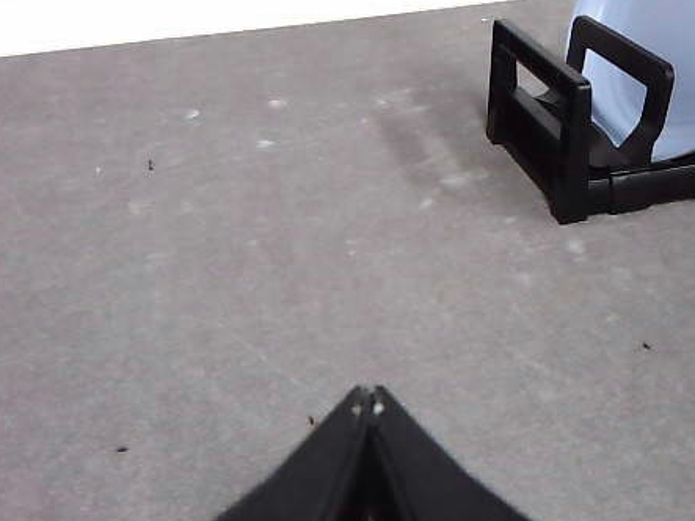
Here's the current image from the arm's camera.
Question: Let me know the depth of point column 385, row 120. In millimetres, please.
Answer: Close to 513 millimetres.

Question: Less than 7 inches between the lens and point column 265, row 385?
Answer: no

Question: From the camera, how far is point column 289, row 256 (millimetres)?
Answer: Estimated at 373 millimetres.

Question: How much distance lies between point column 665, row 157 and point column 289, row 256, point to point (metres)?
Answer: About 0.21 metres.

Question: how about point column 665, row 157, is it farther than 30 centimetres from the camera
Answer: yes

